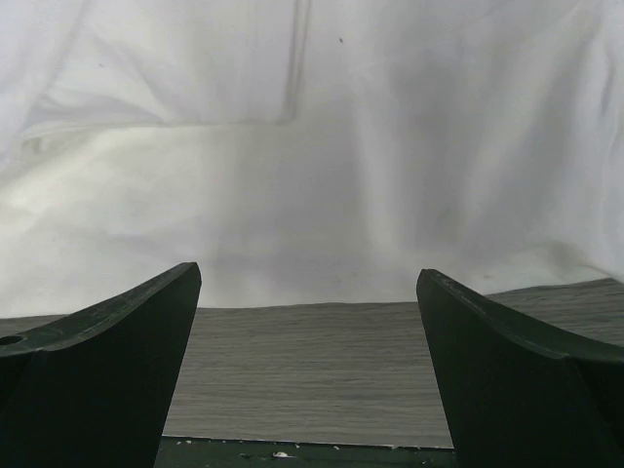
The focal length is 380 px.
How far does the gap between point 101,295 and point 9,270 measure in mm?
57

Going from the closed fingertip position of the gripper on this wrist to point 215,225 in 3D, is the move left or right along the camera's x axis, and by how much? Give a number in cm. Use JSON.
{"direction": "left", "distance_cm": 4.4}

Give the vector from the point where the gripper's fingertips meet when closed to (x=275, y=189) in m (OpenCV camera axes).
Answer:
(-0.014, -0.038, 0.022)

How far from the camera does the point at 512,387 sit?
0.081 metres

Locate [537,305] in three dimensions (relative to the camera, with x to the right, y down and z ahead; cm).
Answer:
(9.6, 3.1, 16.2)

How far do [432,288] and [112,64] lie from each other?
14.7cm

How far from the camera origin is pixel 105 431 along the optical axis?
0.086 metres

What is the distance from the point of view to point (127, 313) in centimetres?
9.5

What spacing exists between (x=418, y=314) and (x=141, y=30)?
0.164m

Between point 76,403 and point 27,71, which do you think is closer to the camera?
point 76,403

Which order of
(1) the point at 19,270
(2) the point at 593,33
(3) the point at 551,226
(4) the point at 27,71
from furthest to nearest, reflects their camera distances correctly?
(1) the point at 19,270
(4) the point at 27,71
(3) the point at 551,226
(2) the point at 593,33

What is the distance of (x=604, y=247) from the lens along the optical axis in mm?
150

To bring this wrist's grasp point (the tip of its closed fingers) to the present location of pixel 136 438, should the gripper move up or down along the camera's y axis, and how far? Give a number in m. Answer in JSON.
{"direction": "down", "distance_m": 0.037}

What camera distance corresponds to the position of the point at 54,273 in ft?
0.692

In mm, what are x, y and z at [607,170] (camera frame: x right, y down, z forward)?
(111, -24, 142)

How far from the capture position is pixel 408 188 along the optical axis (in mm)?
159

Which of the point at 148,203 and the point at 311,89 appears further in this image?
the point at 148,203

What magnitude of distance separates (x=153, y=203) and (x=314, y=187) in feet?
0.266

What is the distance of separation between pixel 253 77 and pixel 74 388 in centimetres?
12.9

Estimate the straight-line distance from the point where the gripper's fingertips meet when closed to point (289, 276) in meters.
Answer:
0.033

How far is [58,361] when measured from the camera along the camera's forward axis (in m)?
0.069

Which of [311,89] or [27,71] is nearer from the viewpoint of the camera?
[311,89]

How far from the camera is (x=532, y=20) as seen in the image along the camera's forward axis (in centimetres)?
13.3

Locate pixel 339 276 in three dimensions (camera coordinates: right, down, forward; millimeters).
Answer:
(12, 20, 176)

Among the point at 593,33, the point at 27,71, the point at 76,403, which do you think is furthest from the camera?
the point at 27,71

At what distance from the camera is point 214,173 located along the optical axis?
175mm

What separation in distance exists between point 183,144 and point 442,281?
126 millimetres
